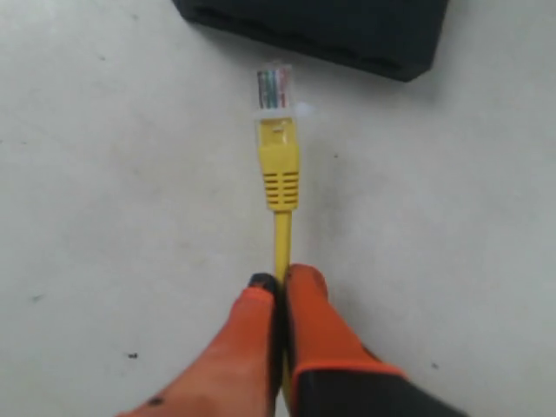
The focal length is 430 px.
Q: Could you estimate how far the bench near [105, 173] is from the camera?
A: 83 mm
B: 154 mm
A: B
Q: Verify: the black network box near [347, 29] has smaller depth from the camera than point [38, 365].
A: Yes
B: No
A: A
Q: How far is point [94, 29] from me, looking through this camera?
A: 81 mm
B: 153 mm
A: B
Q: Can you tell me which is farther away, point [418, 195] or point [321, 378]?
A: point [321, 378]
B: point [418, 195]
A: B
Q: I need to know if point [137, 206] is closer than 350 mm to the camera.
A: Yes
B: No
A: A
Q: If I'm looking through this camera, how far away is point [385, 175]?
A: 330 mm
B: 1460 mm
C: 694 mm
D: 157 mm
A: D
Q: I need to know: is point [20, 102] over 350 mm from the camera?
A: Yes
B: No
A: B
